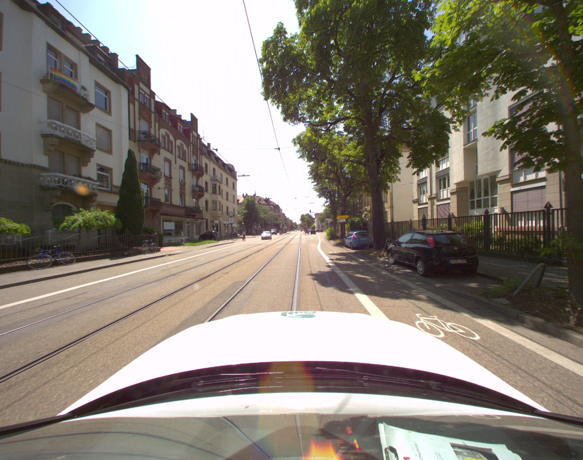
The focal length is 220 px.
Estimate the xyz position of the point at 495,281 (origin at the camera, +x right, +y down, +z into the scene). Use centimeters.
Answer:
(566, 148, 619)

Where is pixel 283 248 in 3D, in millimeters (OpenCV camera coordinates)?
(-1070, 1629, 18588)

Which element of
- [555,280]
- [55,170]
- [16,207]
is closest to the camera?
[555,280]

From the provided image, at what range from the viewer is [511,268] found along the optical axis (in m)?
7.32

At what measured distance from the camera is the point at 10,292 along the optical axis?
19.3 feet

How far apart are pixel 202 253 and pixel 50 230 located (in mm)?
10203

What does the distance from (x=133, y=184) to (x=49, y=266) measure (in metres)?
7.84

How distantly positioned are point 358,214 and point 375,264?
30867 mm

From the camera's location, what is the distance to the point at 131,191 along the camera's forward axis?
1539 centimetres

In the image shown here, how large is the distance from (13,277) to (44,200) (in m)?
10.4

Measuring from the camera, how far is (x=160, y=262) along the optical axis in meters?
11.0

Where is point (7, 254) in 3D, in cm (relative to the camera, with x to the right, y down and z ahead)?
(-1421, 126, 1078)

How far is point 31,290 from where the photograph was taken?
598 centimetres

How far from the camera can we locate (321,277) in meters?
6.79

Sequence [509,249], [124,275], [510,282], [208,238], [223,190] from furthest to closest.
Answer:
[223,190] → [208,238] → [509,249] → [124,275] → [510,282]

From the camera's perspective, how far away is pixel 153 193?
25.6m

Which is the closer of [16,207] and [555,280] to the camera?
[555,280]

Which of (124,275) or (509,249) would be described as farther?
(509,249)

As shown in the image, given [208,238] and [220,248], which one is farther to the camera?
[208,238]

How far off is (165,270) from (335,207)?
26563 millimetres

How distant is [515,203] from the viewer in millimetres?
14967

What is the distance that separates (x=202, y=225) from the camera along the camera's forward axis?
38047 millimetres

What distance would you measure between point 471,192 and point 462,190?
0.71 meters
